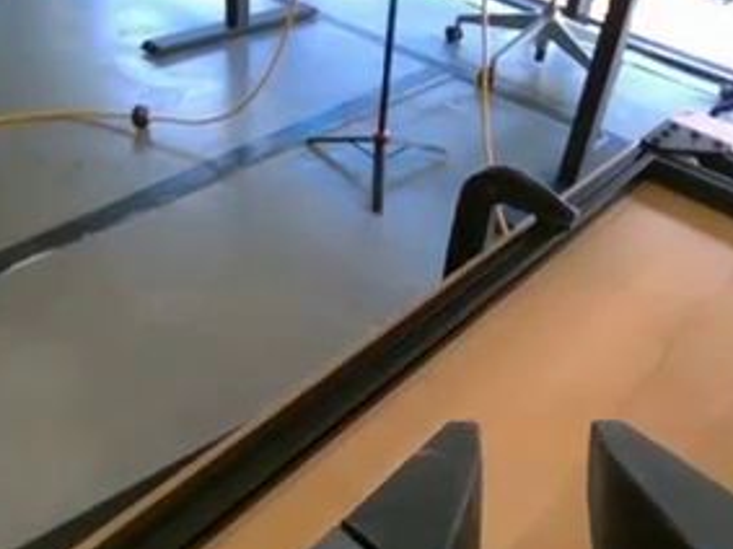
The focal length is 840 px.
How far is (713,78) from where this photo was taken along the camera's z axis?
3169 millimetres

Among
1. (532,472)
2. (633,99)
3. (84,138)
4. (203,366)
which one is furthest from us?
(633,99)

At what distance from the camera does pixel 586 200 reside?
23.82 inches

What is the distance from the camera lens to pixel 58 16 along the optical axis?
3025 mm

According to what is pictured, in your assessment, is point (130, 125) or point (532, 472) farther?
point (130, 125)

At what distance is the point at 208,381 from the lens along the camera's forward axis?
1657mm

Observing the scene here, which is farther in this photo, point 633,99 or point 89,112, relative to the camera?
point 633,99

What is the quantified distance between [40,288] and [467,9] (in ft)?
7.531

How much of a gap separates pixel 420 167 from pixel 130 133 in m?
0.831

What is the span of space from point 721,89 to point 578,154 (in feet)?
3.723

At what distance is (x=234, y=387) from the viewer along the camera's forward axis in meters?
1.659

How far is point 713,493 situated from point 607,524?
1.4cm

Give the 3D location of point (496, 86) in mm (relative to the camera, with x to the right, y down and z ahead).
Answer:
(471, -674, 3031)

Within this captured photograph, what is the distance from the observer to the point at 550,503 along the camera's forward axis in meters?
0.390

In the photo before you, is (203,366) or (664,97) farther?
(664,97)

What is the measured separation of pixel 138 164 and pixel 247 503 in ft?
6.773

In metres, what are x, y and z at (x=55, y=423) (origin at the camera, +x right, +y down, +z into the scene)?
(-0.549, 0.266, 1.522)

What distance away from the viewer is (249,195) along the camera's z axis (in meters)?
2.256

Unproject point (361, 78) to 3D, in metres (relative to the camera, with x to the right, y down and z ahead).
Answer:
(-0.012, -0.678, 2.971)

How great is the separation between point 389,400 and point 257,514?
0.322ft

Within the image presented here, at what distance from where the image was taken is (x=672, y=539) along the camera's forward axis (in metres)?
0.071

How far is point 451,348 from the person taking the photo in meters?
0.473

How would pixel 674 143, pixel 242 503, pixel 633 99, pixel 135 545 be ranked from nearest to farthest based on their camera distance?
pixel 135 545 < pixel 242 503 < pixel 674 143 < pixel 633 99
